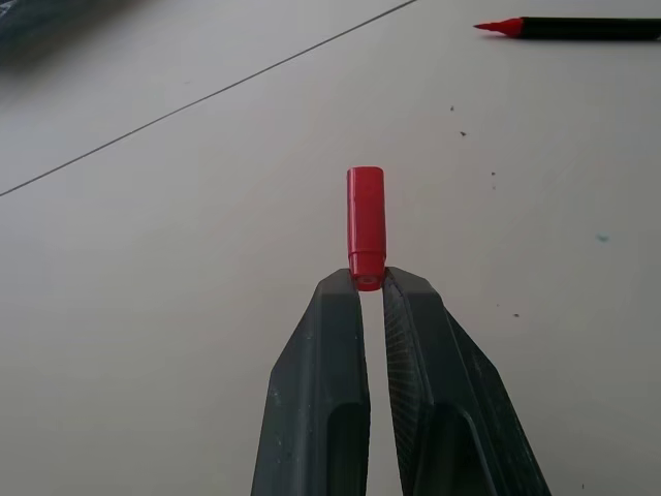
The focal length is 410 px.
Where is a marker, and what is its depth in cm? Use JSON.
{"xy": [533, 28], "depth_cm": 21.7}
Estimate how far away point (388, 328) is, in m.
0.086
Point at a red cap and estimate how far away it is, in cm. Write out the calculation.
Pixel: (366, 196)
Edge pixels: (365, 166), (367, 290)
Apparent span = √((367 − 365)² + (290 − 166)²) = 124 px
Actual span ≈ 3.2 cm
Depth = focal length × actual span / apparent span = 410 × 3.2 / 124 = 10.6 cm
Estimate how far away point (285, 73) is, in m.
0.217
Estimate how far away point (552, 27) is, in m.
0.215
